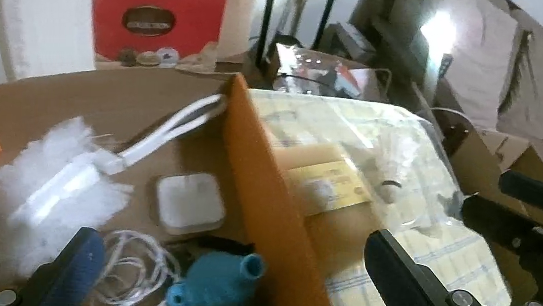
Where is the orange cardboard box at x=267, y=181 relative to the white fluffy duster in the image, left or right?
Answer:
right
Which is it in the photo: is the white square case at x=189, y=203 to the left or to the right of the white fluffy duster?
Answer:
right
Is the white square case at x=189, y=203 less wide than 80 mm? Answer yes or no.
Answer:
yes
